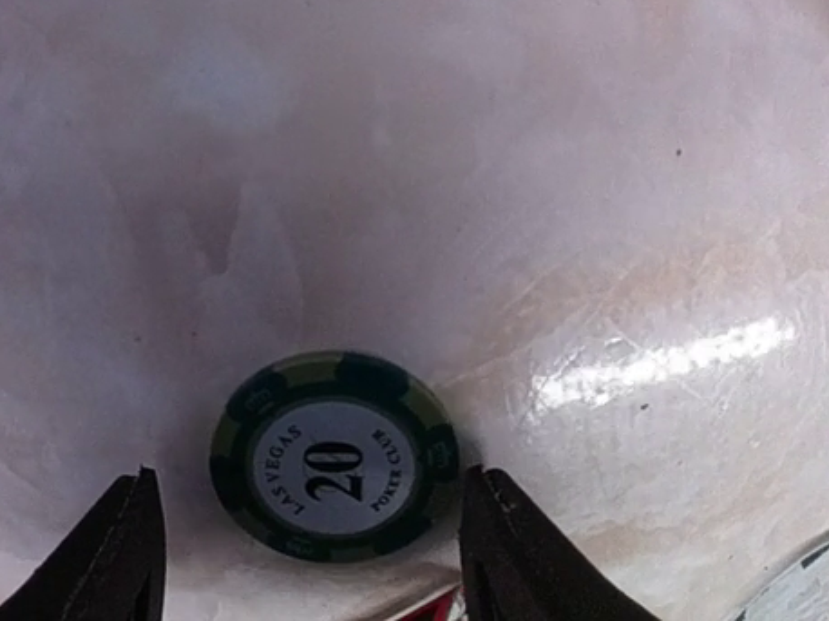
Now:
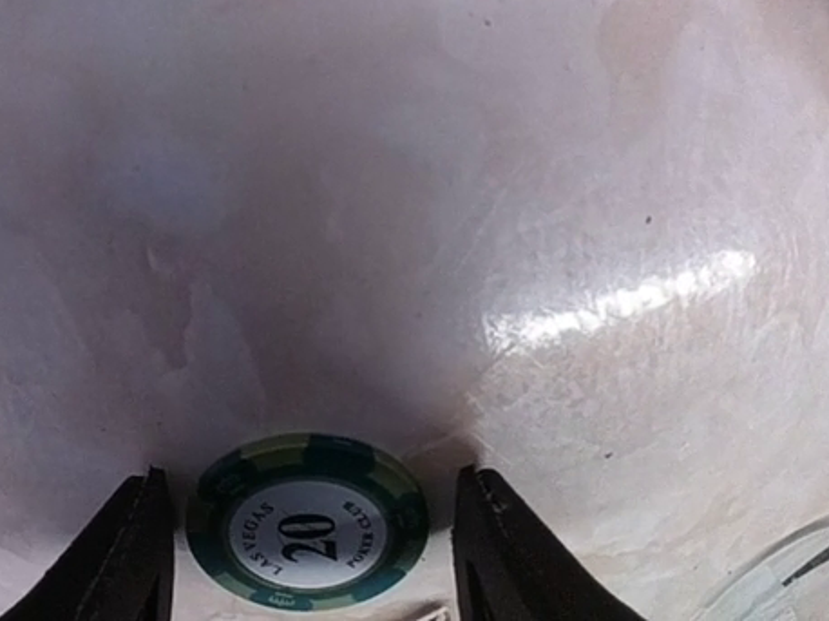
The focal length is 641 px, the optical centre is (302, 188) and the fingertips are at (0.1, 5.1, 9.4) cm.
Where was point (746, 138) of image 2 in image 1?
[769, 83]
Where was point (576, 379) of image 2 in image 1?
[611, 315]
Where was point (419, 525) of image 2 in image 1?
[448, 465]
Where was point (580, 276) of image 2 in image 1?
[614, 202]
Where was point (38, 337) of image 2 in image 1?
[88, 236]
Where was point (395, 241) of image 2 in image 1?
[438, 153]
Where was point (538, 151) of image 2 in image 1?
[571, 75]
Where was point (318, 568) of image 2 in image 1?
[341, 509]
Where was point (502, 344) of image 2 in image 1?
[540, 267]
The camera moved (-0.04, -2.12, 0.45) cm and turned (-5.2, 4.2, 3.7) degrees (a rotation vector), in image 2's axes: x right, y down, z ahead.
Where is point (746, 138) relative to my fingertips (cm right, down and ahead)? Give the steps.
In image 1: (769, 83)
Lens distortion: too large to triangulate
Estimated depth ≈ 8.0 cm
Right of the camera ≈ 6.7 cm
Down from the camera ≈ -0.7 cm
From the fingertips = (right, down, depth) − fingertips = (6.7, -0.7, 8.0) − (0.1, 5.1, 9.4) = (6.6, -5.8, -1.4) cm
Between the fingers? no
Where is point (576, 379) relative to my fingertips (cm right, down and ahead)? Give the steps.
In image 1: (611, 315)
Lens distortion: noticeable, but triangulation still works here
Corrected for the turn = (611, 315) rotated by (5.2, -4.2, -3.7) degrees = (557, 235)
Shift in y = 235 − 379 = -144 px
Pixels from centre = 235 − 188 = 47 px
Depth = (focal length × move down − pixels from centre × move ahead) ÷ shift = (641 × (-2.12) − 47 × 0.45) ÷ (-144) = (-1358.92 − 21.15) ÷ (-144) = -1380.07 ÷ (-144) = 9.6 cm
Right of the camera ≈ 4.5 cm
Down from the camera ≈ 3.1 cm
From the fingertips = (right, down, depth) − fingertips = (4.5, 3.1, 9.6) − (0.1, 5.1, 9.4) = (4.4, -2.0, 0.2) cm
Between the fingers? maybe
